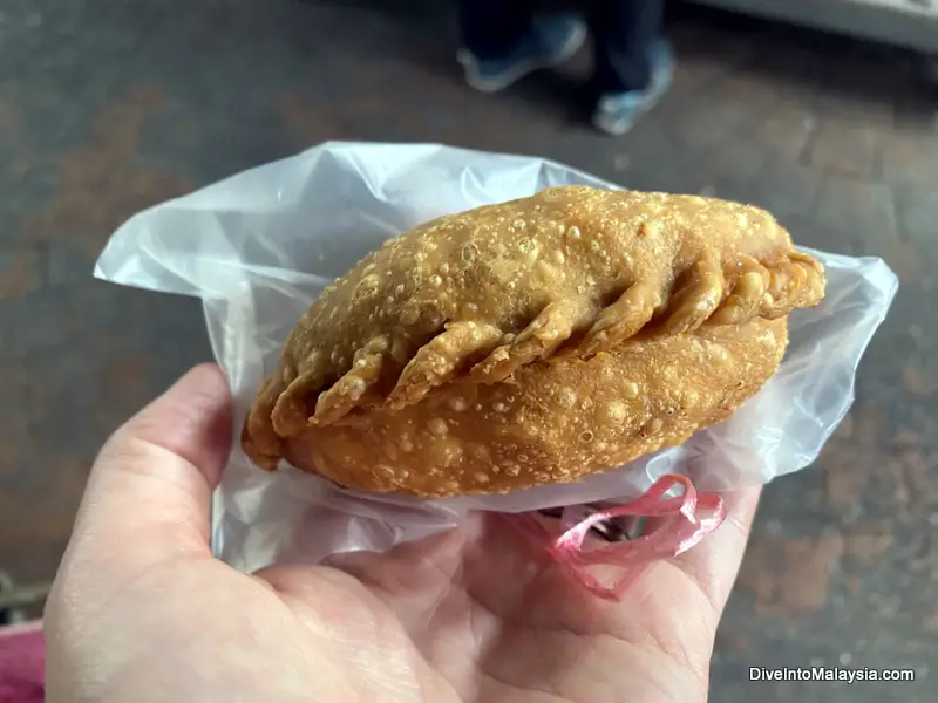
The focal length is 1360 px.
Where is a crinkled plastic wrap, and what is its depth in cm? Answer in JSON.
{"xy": [382, 202], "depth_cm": 29.8}
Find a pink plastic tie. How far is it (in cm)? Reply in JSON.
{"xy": [638, 550], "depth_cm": 27.2}
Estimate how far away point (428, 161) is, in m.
0.304
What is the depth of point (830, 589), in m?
0.374
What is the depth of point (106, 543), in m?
0.240
